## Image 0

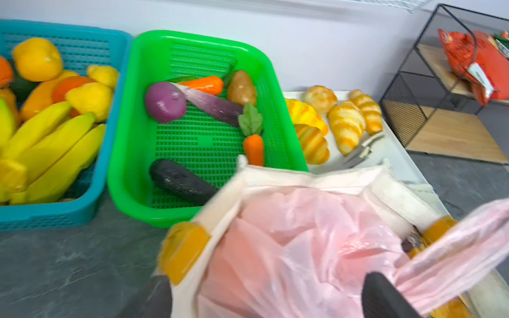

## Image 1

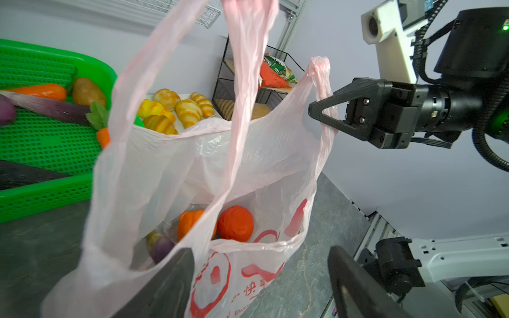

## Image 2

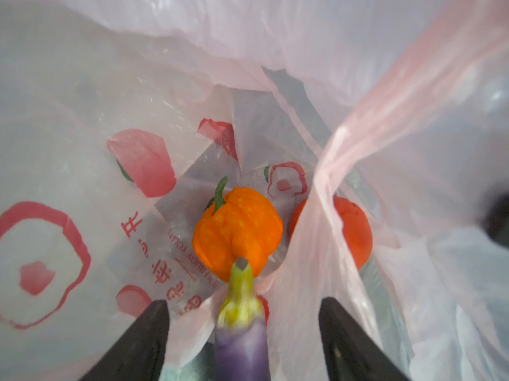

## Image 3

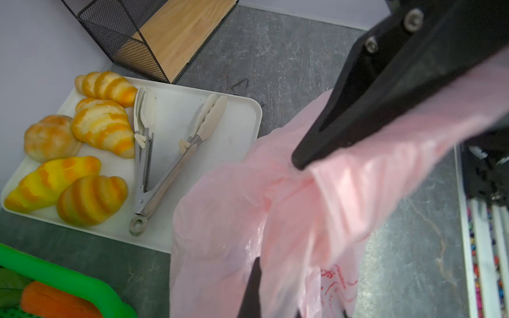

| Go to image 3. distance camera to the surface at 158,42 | 44 centimeters |
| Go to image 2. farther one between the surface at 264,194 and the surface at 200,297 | the surface at 264,194 |
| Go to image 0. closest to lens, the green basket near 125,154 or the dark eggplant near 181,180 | the green basket |
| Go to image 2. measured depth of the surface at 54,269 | 16 centimeters |
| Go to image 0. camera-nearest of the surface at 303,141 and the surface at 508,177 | the surface at 303,141 |
